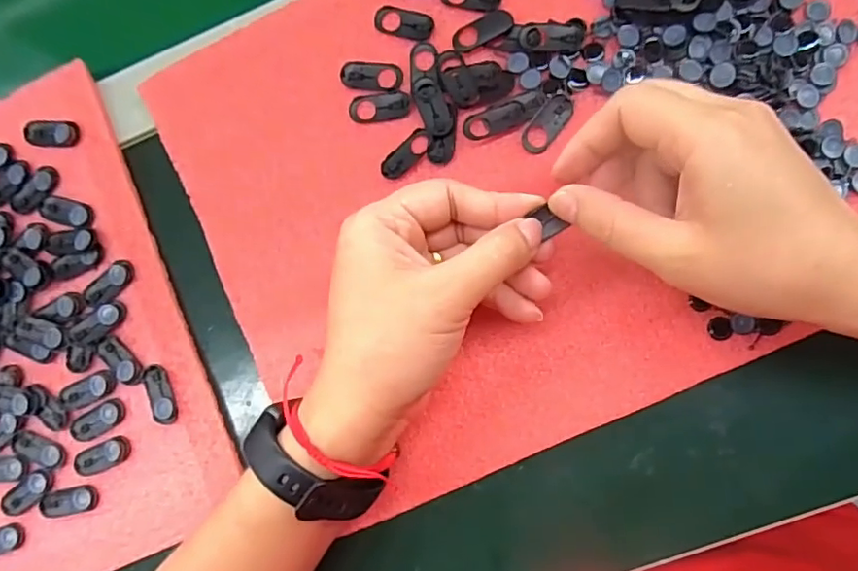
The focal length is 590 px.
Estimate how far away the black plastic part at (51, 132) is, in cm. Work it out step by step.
Opposite edges: (23, 134), (80, 134)
Physical size ≈ 3.1 cm
Apparent size = 80 - 23 = 57 px
Distance = focal length · physical size / apparent size = 590 · 3.1 / 57 = 32.1 cm
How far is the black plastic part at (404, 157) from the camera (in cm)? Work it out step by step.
Opposite edges: (383, 176), (428, 135)
Physical size ≈ 3.0 cm
Apparent size = √((428 - 383)² + (176 - 135)²) = 61 px
Distance = focal length · physical size / apparent size = 590 · 3.0 / 61 = 29.0 cm
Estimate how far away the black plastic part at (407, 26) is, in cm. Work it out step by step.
Opposite edges: (374, 17), (433, 31)
Physical size ≈ 3.1 cm
Apparent size = √((433 - 374)² + (31 - 17)²) = 61 px
Distance = focal length · physical size / apparent size = 590 · 3.1 / 61 = 30.0 cm
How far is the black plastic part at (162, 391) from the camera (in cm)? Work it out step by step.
Opposite edges: (151, 365), (169, 424)
Physical size ≈ 3.2 cm
Apparent size = √((169 - 151)² + (424 - 365)²) = 62 px
Distance = focal length · physical size / apparent size = 590 · 3.2 / 62 = 30.5 cm
